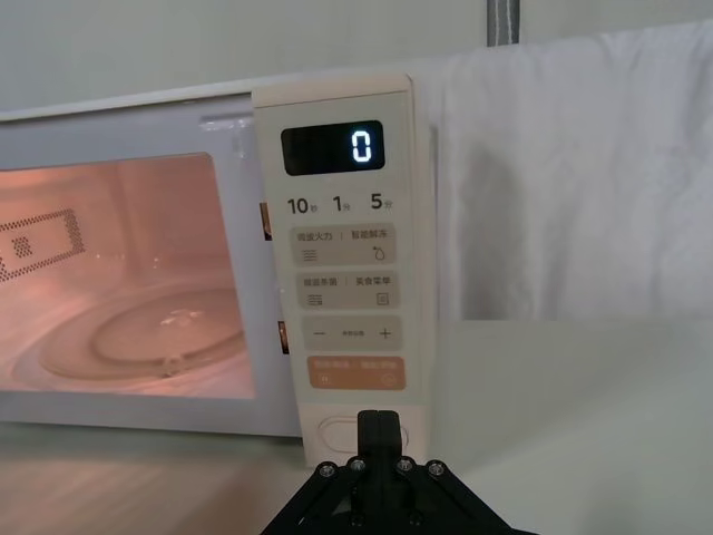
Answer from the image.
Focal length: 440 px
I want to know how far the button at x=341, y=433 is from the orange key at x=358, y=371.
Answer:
47 millimeters
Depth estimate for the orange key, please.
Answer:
260 millimeters
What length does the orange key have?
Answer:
58 millimeters
